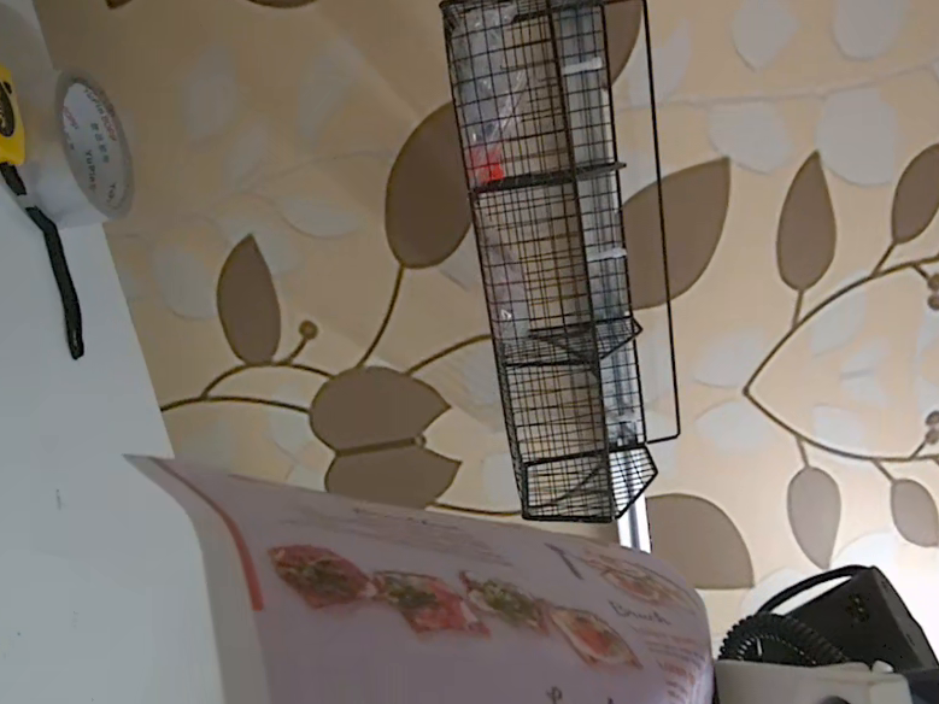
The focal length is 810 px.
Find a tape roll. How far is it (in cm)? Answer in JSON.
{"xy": [77, 169], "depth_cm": 55.8}
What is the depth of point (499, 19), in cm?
54.7
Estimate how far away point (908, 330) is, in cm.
76.5
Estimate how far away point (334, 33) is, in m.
0.680
